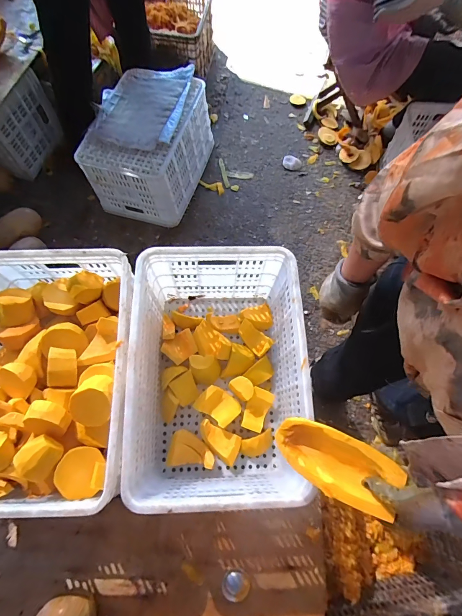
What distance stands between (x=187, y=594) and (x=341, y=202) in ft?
4.80

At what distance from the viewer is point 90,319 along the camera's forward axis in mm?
810

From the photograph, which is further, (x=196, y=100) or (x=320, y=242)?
(x=320, y=242)

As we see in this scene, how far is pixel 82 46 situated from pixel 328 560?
1.86 meters

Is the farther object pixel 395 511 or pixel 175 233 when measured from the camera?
pixel 175 233

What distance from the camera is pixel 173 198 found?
1282mm

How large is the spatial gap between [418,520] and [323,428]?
0.16 m

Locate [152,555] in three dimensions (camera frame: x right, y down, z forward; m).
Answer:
(-0.187, 0.588, 0.791)

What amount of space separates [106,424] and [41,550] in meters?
0.42

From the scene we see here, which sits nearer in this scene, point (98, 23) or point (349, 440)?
point (349, 440)

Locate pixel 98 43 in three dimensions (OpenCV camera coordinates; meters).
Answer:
(-0.512, -1.024, 1.290)

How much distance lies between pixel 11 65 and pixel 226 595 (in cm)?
175.6

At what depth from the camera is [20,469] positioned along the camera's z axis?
1.991 ft

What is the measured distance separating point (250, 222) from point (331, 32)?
725 mm

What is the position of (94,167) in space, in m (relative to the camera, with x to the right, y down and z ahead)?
(-0.480, -0.494, 1.170)

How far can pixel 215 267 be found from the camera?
82.5 centimetres

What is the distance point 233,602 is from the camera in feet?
2.52

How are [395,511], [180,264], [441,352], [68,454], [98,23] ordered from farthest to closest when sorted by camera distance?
[98,23] → [180,264] → [68,454] → [395,511] → [441,352]

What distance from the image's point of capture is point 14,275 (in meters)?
0.81

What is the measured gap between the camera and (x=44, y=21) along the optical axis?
1.12 metres

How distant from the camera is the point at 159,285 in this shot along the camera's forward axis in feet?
2.92

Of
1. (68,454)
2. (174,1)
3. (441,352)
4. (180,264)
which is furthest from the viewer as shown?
(174,1)

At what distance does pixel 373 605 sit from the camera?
2.716 ft
